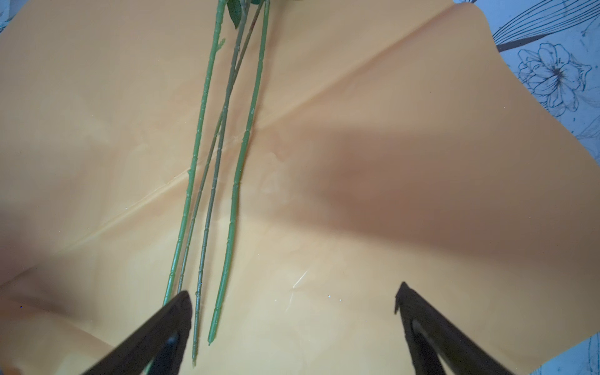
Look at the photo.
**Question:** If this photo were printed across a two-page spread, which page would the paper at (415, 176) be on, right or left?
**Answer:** Right.

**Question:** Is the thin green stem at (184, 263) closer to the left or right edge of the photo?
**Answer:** Left.

